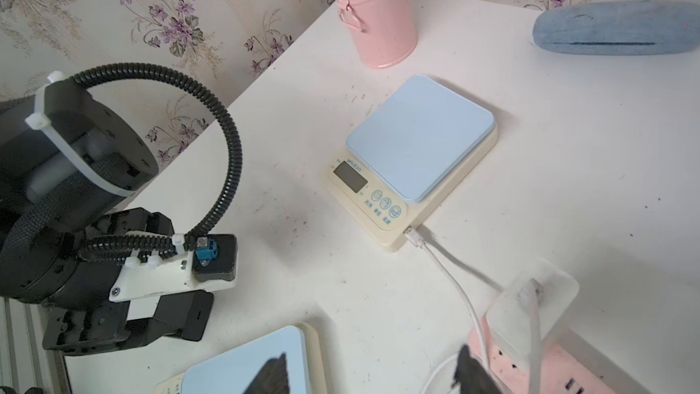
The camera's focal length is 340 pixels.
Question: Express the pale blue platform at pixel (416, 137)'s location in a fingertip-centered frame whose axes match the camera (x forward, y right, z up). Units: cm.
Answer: 27.6, 5.3, 9.5

